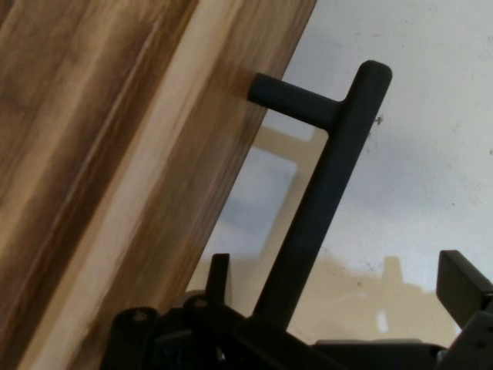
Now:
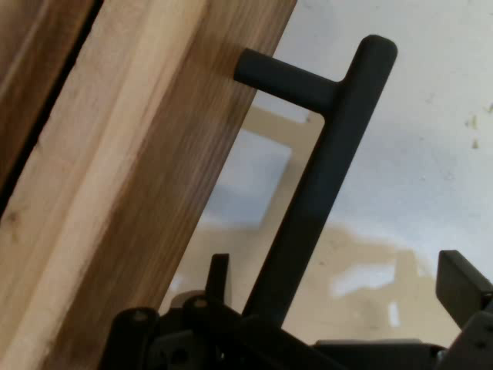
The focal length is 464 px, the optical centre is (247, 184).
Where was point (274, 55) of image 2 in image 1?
[283, 79]
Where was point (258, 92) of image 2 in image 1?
[268, 110]
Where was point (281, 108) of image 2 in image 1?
[288, 127]
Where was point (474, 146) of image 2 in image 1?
out of view
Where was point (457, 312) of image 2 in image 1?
on the gripper
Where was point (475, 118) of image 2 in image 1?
out of view
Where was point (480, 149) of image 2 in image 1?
out of view
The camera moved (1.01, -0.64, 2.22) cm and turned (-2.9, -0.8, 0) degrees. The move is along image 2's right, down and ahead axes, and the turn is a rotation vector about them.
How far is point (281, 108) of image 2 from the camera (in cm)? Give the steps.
In image 1: (288, 127)
Lens distortion: small
With the camera's turn undone = (288, 127) rotated by (2.9, 0.8, 0) degrees = (295, 103)
Shift in x = 295 − 281 = 14 px
Pixels from centre = 295 − 247 = 48 px
Depth = (focal length × move right − pixels from centre × move ahead) ÷ shift = (464 × 1.01 − 48 × 2.22) ÷ 14 = (468.64 − 106.56) ÷ 14 = 362.08 ÷ 14 = 25.9 cm
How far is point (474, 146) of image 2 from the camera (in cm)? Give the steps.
In image 1: out of view, so can't triangulate
Estimated depth ≈ 24.1 cm
